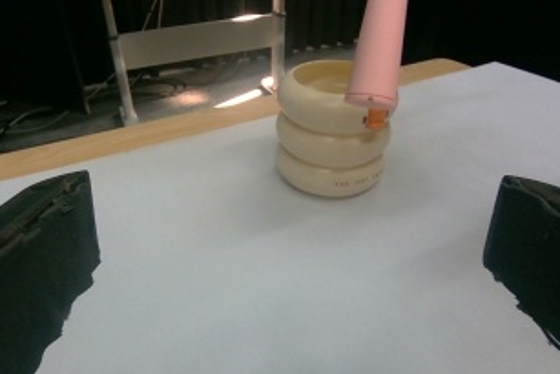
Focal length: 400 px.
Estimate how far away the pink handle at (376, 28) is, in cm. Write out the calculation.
Physical span ≈ 2.5 cm
Edges: (361, 25), (402, 34)
Span in the image = √((402 − 361)² + (34 − 25)²) = 42 px
Depth = focal length × physical span ÷ span in the image = 400 × 2.5 ÷ 42 = 23.8 cm
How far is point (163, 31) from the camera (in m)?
1.676
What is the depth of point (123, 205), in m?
0.352
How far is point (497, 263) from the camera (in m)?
0.088
